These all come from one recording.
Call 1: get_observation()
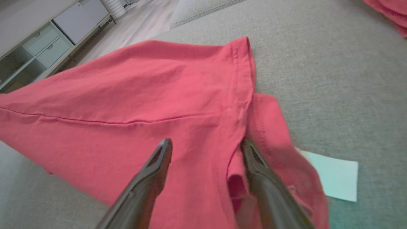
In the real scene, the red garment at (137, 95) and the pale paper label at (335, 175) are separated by 0.178 m, point to point.
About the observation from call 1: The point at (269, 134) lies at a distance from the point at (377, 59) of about 0.114 m.
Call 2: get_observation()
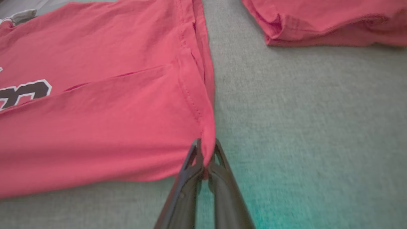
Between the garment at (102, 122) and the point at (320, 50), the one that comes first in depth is the garment at (102, 122).
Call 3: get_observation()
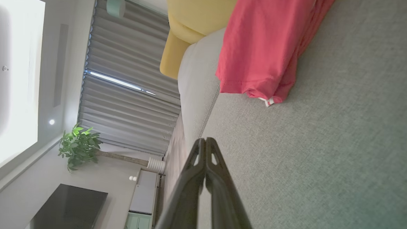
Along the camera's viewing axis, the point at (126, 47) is 3.356 m out.
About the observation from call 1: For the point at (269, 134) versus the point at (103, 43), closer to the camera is the point at (269, 134).
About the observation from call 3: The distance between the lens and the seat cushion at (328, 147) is 0.127 m.
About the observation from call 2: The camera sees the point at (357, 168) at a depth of 0.099 m.
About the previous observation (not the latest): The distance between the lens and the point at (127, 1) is 0.211 m.
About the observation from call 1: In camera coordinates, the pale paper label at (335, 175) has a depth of 0.102 m.
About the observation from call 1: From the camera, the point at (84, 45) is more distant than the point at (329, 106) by 2.402 m.
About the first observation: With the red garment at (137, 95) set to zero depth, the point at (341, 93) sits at -0.046 m.
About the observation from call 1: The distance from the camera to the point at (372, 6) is 0.164 m.
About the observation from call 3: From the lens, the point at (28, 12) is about 2.178 m away.
